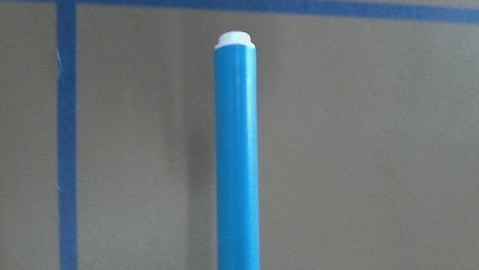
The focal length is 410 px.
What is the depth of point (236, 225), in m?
0.146
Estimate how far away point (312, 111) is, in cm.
26.0
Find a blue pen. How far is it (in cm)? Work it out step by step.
Pixel: (238, 180)
Opposite edges: (216, 191), (257, 190)
Apparent size = √((257 − 216)² + (191 − 190)²) = 41 px
Physical size ≈ 1.4 cm
Depth = focal length × physical size ÷ apparent size = 410 × 1.4 ÷ 41 = 14.0 cm
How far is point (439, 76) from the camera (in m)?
0.276
